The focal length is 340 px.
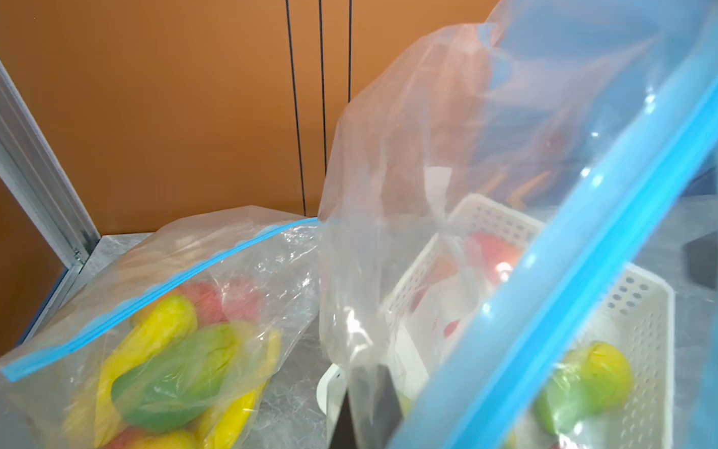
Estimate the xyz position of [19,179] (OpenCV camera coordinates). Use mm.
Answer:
(-429, -56, 445)

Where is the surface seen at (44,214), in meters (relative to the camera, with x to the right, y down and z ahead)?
(-0.429, -0.016, 0.485)

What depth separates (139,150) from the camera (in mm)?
475

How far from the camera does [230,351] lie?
11.91 inches

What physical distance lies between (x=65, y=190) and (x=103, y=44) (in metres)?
0.221

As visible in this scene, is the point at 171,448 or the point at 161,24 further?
the point at 161,24

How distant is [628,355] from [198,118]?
601 mm

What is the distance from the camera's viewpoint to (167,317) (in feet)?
0.973

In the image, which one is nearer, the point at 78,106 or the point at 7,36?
the point at 7,36

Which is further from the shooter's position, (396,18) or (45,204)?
(45,204)

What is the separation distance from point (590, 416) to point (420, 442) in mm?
381

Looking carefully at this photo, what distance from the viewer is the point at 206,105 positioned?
0.443 metres

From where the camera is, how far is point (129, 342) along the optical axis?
0.936 ft

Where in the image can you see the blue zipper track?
(580, 261)

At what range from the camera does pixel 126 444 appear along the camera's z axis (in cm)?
26.9

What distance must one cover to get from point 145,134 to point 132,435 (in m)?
0.343

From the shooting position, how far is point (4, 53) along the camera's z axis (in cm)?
38.0

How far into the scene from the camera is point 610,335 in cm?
42.9
